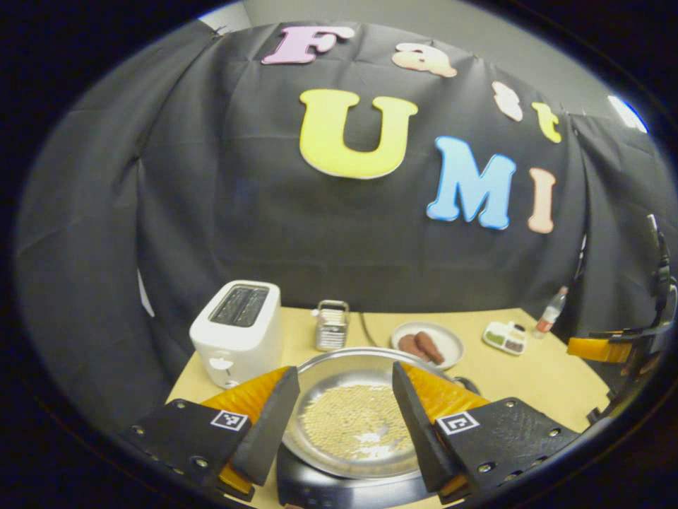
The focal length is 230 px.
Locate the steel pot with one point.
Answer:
[349, 363]

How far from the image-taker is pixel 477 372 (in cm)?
43.9

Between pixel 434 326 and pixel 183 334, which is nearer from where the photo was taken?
pixel 434 326

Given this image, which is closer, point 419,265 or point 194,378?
point 194,378

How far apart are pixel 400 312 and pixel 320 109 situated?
0.799m

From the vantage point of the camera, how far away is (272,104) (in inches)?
19.75

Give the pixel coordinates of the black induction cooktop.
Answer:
(335, 489)

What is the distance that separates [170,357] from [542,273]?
5.563ft

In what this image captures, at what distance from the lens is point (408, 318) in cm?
70.9

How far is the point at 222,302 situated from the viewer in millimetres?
401

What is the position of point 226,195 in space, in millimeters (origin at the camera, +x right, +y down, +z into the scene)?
(-336, -199, 591)

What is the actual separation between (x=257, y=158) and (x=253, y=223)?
21.5 centimetres

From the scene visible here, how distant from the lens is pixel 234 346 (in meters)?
0.293

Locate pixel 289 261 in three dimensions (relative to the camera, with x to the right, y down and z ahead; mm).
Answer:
(-152, 23, 677)

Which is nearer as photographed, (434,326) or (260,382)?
(260,382)

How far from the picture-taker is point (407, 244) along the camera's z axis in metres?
0.682

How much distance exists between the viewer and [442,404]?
0.080 metres

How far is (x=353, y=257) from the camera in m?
0.685

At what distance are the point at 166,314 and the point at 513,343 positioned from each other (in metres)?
1.276
